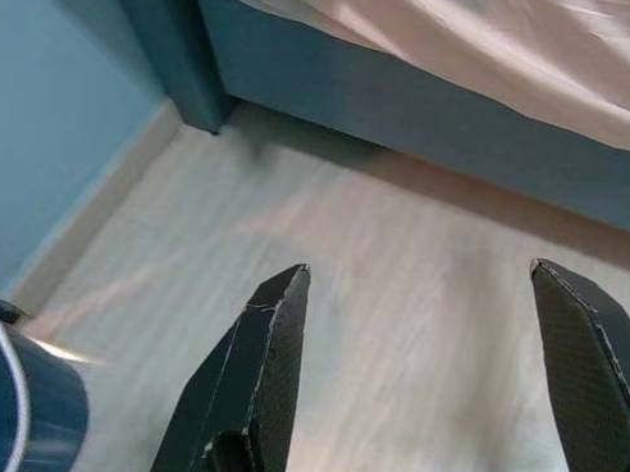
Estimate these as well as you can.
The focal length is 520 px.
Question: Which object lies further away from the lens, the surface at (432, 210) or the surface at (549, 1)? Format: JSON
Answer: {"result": "surface at (432, 210)"}

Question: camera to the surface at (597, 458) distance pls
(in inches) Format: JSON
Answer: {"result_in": 3.0}

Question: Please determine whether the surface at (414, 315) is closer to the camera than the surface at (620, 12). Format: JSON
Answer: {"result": false}

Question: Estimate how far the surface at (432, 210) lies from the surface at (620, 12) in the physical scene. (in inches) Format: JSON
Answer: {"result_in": 17.4}

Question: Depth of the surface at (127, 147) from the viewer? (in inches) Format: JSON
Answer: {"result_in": 33.6}

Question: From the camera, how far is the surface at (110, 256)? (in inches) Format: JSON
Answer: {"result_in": 33.1}

